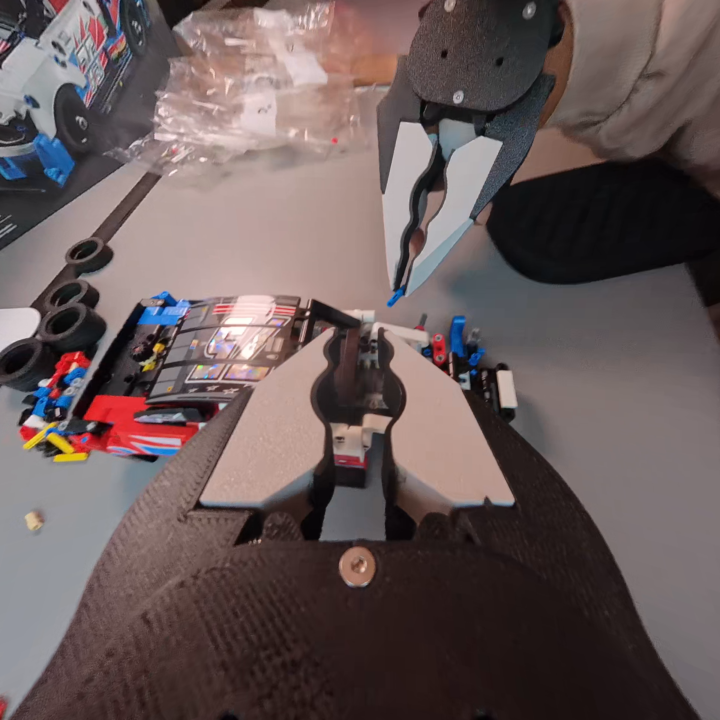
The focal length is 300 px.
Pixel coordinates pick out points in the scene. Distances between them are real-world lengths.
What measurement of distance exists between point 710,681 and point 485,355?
0.188 m

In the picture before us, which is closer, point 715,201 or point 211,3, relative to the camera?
point 715,201

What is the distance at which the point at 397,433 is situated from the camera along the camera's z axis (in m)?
0.080

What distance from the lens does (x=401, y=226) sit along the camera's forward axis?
203 millimetres

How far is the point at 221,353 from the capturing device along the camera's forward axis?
17.3 cm

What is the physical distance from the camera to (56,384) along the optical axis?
253mm

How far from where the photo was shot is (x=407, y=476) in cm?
6.9

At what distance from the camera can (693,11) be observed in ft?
0.581

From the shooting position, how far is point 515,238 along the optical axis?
0.264 m

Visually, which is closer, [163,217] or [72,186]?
[163,217]

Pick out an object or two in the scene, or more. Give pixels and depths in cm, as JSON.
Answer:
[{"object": "half-built car", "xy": [218, 350], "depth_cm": 17.5}, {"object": "grey tabletop", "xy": [584, 428], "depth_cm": 19.7}]

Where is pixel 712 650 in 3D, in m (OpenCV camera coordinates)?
(0.166, 0.137, 0.142)

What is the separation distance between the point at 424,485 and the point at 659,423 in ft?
0.716

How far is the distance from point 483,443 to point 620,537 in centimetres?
16.4

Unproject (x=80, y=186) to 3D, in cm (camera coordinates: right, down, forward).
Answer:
(-38.4, -23.8, 41.5)

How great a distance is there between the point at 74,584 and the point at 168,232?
337 mm

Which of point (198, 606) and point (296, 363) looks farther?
point (296, 363)

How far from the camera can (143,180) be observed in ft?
1.375
